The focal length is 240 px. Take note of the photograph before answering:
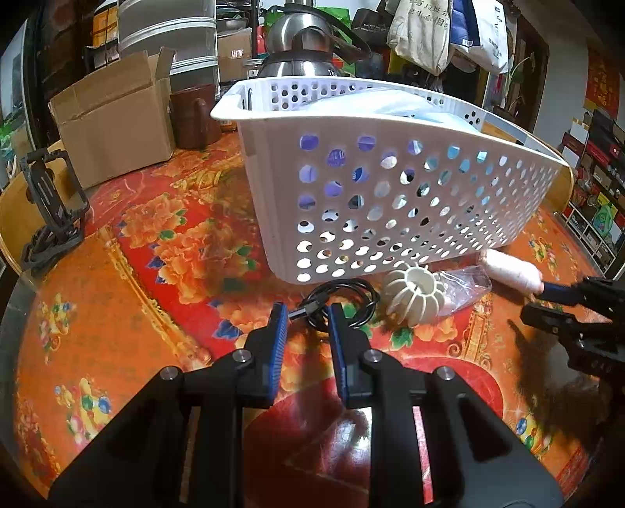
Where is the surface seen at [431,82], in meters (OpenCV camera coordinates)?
(0.480, -0.630, 0.665)

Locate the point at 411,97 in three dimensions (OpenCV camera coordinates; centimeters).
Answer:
(8.1, -11.5, 14.6)

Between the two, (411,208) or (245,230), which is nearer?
(411,208)

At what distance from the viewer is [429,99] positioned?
25.2cm

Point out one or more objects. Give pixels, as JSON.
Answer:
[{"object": "black cable", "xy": [313, 306]}]

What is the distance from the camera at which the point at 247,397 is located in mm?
63

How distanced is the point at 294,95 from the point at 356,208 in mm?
197

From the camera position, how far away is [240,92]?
0.454 feet

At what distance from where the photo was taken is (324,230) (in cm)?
12.2

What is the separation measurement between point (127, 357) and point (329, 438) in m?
0.146

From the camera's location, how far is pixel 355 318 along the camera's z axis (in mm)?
152

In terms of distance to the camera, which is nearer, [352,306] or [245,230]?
[352,306]

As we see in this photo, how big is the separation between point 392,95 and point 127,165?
408 millimetres

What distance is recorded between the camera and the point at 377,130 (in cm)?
8.1

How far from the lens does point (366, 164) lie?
0.094 meters

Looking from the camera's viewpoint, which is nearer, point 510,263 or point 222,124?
point 510,263

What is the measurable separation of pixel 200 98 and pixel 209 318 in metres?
0.355

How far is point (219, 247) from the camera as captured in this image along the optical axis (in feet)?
0.665
